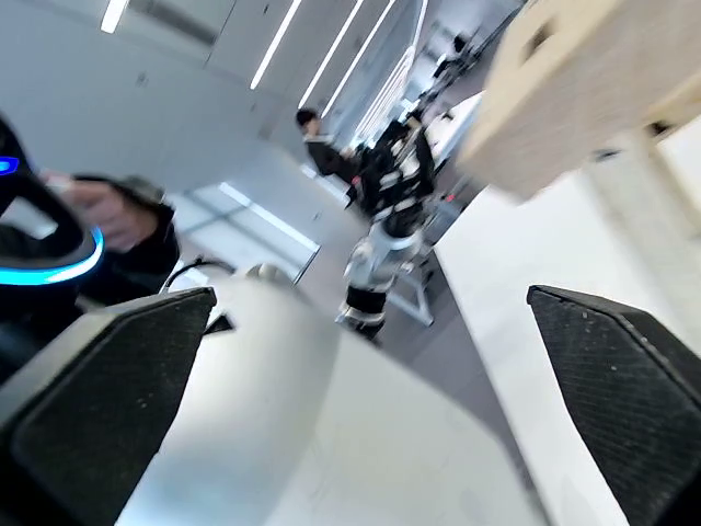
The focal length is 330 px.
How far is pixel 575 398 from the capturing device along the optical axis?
7.8 cm

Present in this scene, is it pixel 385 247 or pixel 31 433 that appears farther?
pixel 385 247

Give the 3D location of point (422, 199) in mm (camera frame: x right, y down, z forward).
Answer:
(69, -93, 396)

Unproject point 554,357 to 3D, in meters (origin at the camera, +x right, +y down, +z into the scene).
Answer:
(0.049, 0.021, 0.087)

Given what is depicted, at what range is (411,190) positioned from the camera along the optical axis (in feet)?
1.28

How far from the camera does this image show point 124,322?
0.06 meters

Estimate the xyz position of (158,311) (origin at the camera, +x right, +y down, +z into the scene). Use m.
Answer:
(-0.046, 0.007, 0.074)

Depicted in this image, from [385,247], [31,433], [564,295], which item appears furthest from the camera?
[385,247]

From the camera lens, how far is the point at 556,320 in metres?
0.09

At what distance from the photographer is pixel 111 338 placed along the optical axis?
60 millimetres

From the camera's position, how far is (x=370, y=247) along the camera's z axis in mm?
475

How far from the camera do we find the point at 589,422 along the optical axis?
2.86 inches

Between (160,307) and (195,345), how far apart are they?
0.02m

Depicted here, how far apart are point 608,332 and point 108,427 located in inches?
3.77

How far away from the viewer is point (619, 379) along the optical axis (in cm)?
6.4

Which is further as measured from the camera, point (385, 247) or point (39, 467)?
point (385, 247)

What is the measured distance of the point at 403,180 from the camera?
386 millimetres

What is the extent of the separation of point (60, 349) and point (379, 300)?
0.50 meters

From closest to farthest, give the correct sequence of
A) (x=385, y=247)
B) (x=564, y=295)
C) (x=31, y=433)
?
(x=31, y=433)
(x=564, y=295)
(x=385, y=247)

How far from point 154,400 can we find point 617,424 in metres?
0.09

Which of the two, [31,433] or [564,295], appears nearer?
[31,433]
